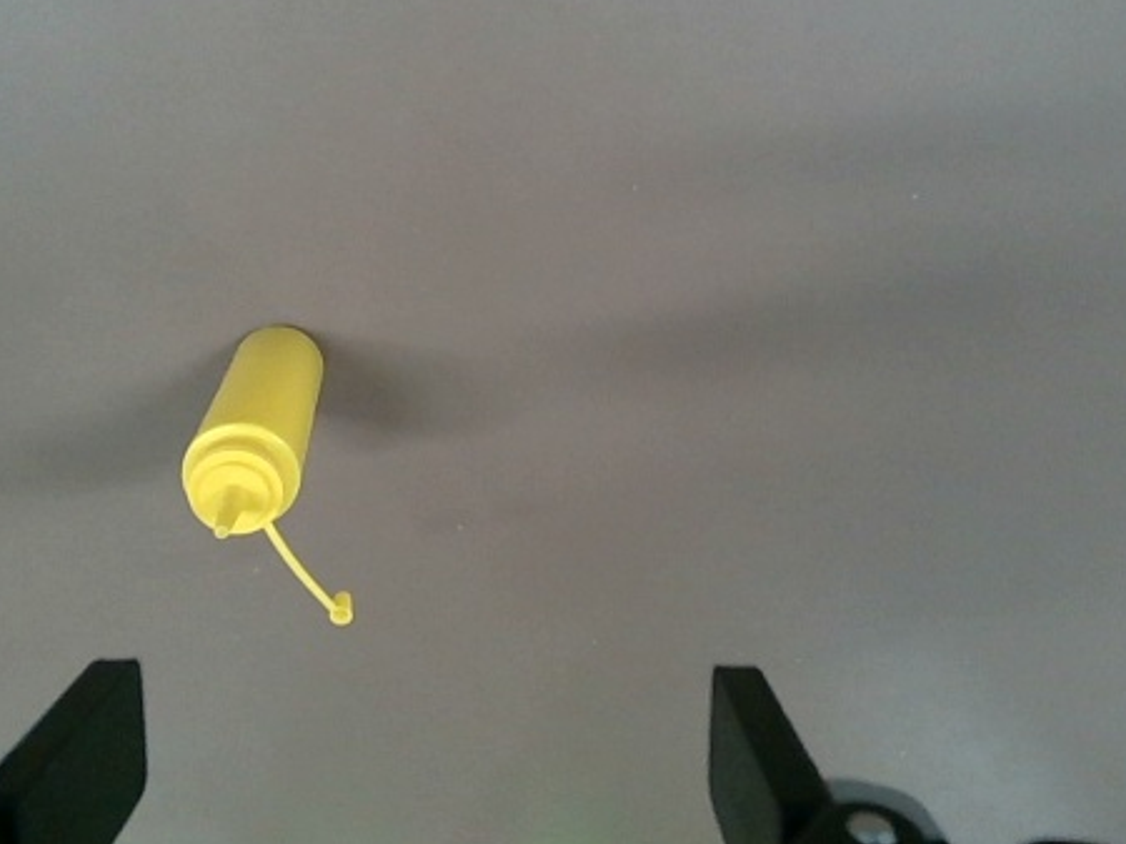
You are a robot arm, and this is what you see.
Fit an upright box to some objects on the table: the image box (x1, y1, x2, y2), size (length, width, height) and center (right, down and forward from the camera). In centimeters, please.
1. yellow squeeze bottle: [183, 326, 353, 626]; [8.5, 3.6, 17.4]; [-12.0, 0.3, 43.9] cm

